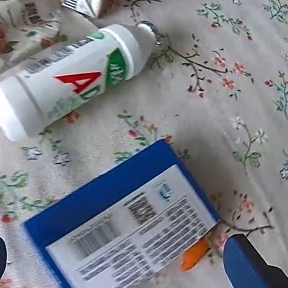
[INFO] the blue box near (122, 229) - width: 5.7cm
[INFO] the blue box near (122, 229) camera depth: 13.8cm
